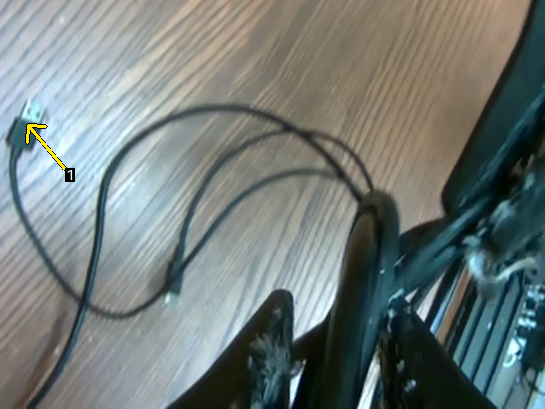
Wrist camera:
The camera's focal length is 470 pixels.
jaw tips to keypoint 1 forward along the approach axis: 22 cm.
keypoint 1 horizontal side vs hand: Left.
